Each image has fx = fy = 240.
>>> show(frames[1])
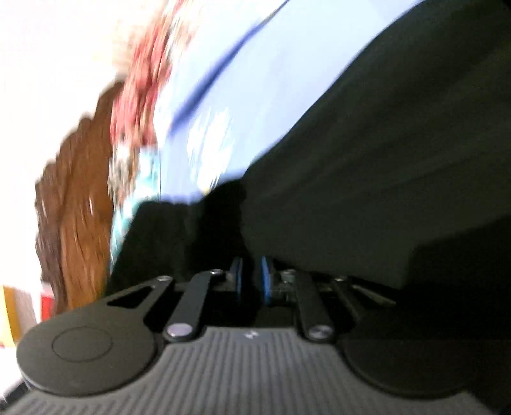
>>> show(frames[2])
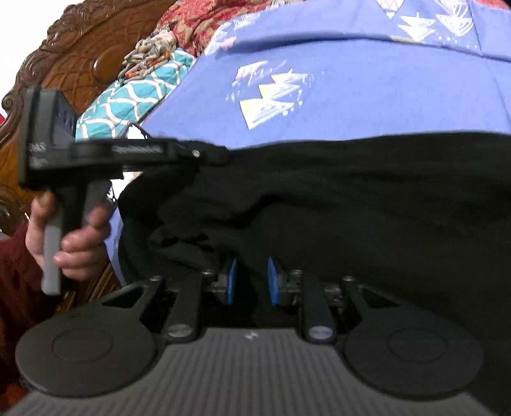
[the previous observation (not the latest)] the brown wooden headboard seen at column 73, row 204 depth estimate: 88.2 cm
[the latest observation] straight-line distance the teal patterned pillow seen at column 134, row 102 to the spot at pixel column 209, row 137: 40.8 cm
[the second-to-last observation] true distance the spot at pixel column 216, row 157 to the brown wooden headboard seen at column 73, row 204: 92.2 cm
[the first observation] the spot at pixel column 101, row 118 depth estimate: 108.6 cm
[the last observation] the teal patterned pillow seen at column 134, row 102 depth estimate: 58.1 cm
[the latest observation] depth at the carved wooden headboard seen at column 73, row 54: 59.8 cm
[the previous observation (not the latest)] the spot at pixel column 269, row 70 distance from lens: 28.2 cm
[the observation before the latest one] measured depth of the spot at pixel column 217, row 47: 44.5 cm
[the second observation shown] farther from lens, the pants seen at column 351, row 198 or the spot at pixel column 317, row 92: the spot at pixel column 317, row 92
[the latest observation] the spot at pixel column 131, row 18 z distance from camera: 69.7 cm
